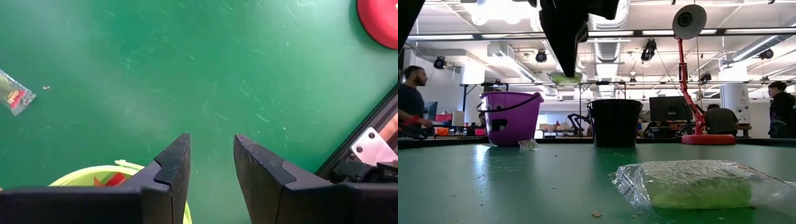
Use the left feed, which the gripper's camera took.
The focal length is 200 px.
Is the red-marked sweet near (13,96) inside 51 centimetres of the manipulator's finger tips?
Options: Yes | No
Yes
